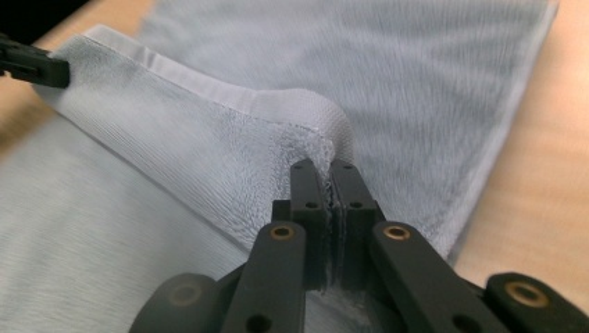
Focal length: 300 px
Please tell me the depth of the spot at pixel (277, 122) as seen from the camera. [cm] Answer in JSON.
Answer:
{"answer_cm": 15.4}
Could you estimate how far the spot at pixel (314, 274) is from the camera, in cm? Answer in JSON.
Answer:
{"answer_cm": 7.9}
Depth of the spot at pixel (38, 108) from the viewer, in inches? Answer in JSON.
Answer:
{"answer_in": 11.9}
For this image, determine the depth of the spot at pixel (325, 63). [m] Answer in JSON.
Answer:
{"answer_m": 0.202}
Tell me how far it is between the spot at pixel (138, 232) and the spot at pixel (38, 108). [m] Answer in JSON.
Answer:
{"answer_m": 0.228}
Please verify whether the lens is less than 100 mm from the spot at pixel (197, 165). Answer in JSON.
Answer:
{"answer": false}
